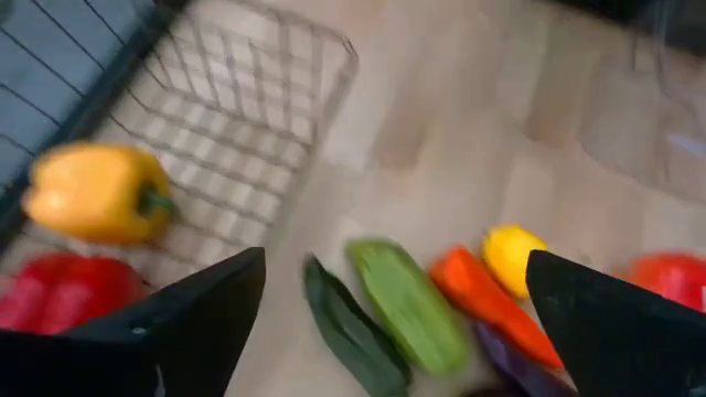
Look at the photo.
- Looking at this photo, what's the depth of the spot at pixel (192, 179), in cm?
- Roughly 33.1 cm.
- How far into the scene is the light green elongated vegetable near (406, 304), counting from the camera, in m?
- That's 0.276 m.
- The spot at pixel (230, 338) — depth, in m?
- The depth is 0.088 m.
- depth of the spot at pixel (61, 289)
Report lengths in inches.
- Depth: 9.2 in.
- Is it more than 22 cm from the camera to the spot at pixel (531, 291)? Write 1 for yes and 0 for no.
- 0
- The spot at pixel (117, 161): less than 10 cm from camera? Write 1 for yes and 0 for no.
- 0
